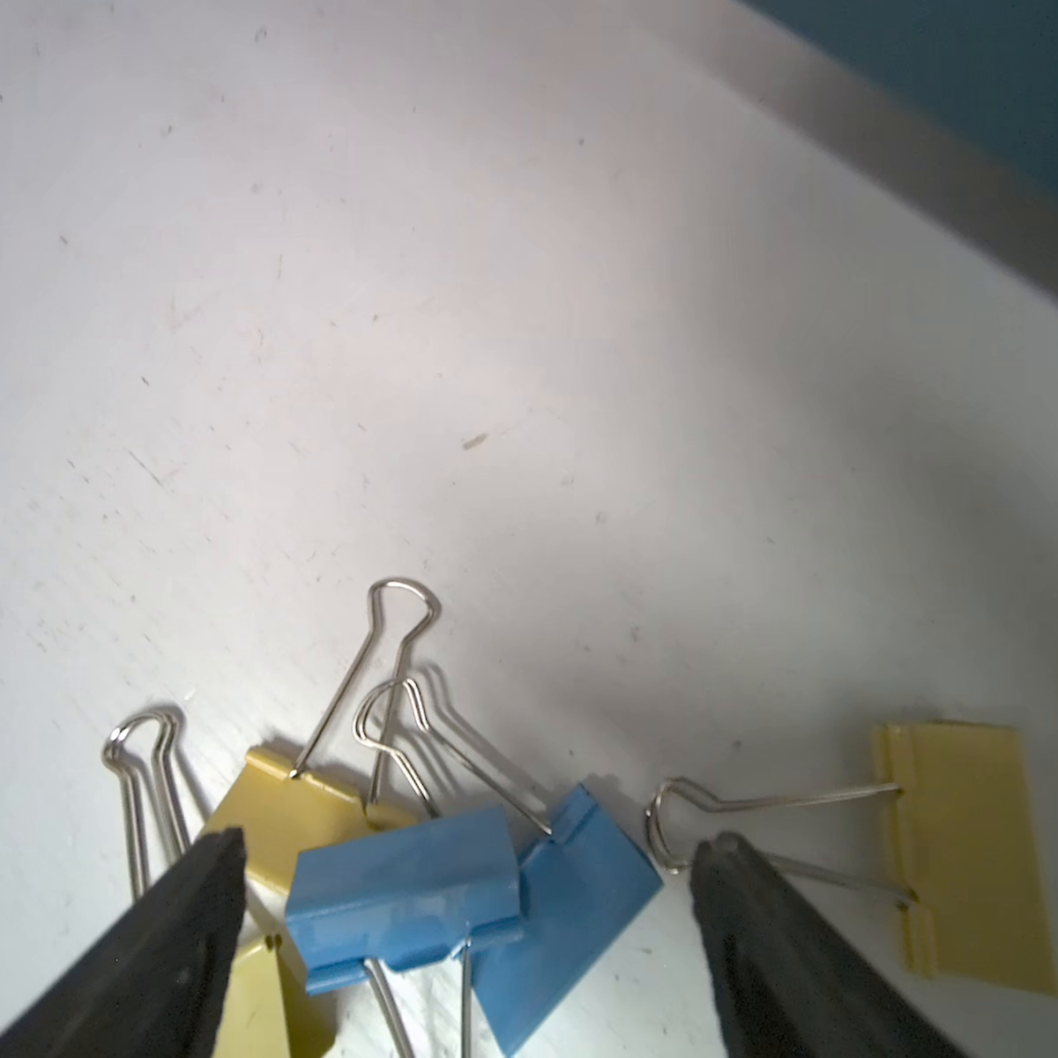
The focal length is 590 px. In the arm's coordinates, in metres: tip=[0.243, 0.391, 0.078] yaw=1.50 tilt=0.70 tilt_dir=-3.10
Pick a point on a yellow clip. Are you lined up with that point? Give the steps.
Yellow clip: at (957, 817)
Spot straight below the gripper: (490, 786)
Gap right in the image ≈ 0.107 m
Gap up in the image ≈ -0.002 m
Image right, in the arm's axes = (cos(yaw), sin(yaw)) = (cos(1.50), sin(1.50)) = (0.071, 0.997)
Image up, in the arm's axes = (-sin(yaw), cos(yaw)) = (-0.997, 0.071)
Move = gap right · image right + gap up · image up = 0.107 · (0.071, 0.997) + (-0.002) · (-0.997, 0.071) = (0.010, 0.107) m
New position = tip + move = (0.243, 0.391) + (0.010, 0.107) = (0.253, 0.498) m
Length of the move = √(0.010² + 0.107²) = 0.107 m
Lined up (within 0.02 m)? 0.107 ≥ 0.02, so no
